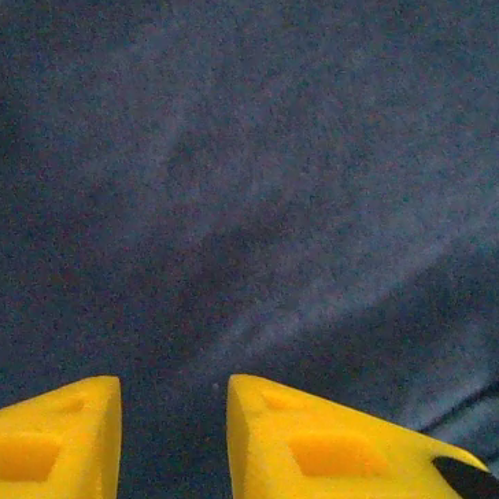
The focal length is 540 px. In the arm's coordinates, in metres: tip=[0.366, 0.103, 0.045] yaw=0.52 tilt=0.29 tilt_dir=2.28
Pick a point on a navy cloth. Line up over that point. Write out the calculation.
Navy cloth: pixel (274, 133)
Going straight down, the gripper lands at: (181, 332)
Offset right in the image: about 0.020 m
Offset up in the image: about 0.044 m
Image right, in the arm's axes = (cos(yaw), sin(yaw)) = (cos(0.52), sin(0.52)) = (0.868, 0.497)
Image up, in the arm's axes = (-sin(yaw), cos(yaw)) = (-0.497, 0.868)
Move = offset right * image right + offset up * image up = 0.020 * (0.868, 0.497) + 0.044 * (-0.497, 0.868) = (-0.005, 0.048) m
New position = tip + move = (0.366, 0.103) + (-0.005, 0.048) = (0.361, 0.151) m
Length of the move = sqrt((-0.005)^2 + 0.048^2) = 0.048 m
Lined up already (within 0.02 m)? 0.048 >= 0.02, so no
